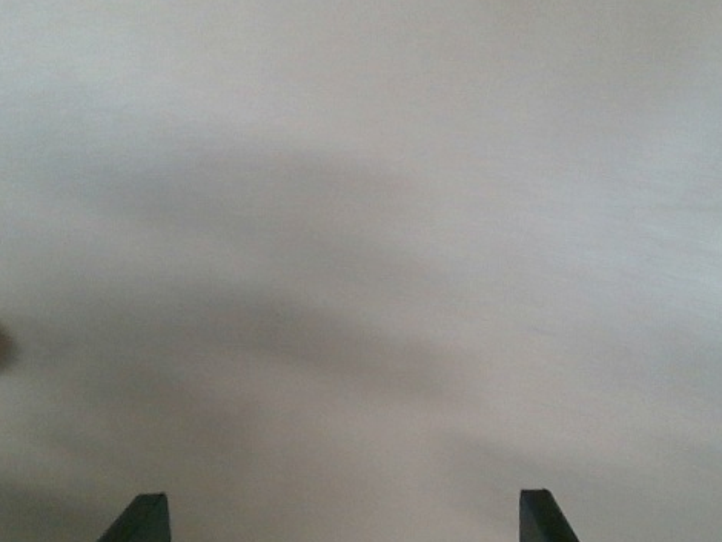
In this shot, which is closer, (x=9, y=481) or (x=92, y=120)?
(x=92, y=120)

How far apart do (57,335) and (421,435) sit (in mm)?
192

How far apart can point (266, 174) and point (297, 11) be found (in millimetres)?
75

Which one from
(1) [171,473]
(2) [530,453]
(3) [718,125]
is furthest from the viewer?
(1) [171,473]

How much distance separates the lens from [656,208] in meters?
0.260

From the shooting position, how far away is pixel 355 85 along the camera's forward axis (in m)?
0.273

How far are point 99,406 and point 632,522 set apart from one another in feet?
0.891

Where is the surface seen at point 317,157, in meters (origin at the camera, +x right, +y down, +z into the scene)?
(-0.020, -0.053, 0.279)

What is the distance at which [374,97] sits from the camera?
0.273m

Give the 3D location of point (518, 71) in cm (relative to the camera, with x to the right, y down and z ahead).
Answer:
(7.0, -8.9, 26.3)

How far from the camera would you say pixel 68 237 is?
0.993 ft

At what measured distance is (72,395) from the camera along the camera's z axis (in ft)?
1.018

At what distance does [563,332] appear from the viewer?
0.892 ft

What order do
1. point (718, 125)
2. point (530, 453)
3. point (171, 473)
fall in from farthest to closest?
point (171, 473)
point (530, 453)
point (718, 125)

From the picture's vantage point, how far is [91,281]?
303mm

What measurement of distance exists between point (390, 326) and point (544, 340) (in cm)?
7.2

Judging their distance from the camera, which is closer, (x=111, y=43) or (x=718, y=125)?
(x=718, y=125)

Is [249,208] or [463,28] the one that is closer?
[463,28]

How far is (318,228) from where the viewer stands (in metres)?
0.283

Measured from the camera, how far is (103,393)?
0.307 metres

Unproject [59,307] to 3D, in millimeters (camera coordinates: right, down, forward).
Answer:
(-154, 19, 307)

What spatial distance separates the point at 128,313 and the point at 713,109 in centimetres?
29.0
